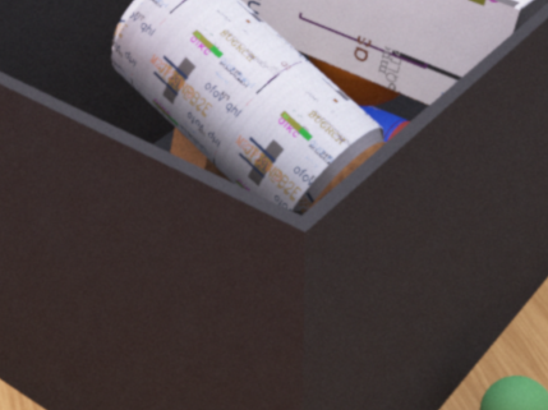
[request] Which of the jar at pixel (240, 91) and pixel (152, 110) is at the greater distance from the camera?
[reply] Pixel (152, 110).
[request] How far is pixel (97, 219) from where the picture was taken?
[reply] About 0.486 m.
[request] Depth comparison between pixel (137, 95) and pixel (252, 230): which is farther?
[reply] Pixel (137, 95).
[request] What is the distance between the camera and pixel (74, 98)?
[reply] About 0.723 m.
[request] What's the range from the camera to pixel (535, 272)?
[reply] About 0.677 m.
